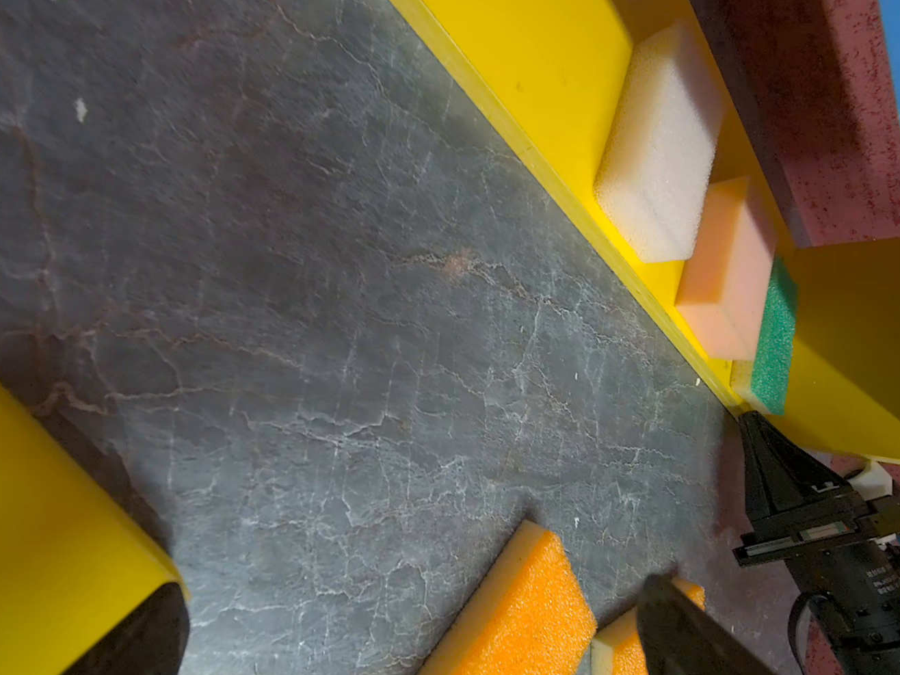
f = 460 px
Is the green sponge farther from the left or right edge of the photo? Left
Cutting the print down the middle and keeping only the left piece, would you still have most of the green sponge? No
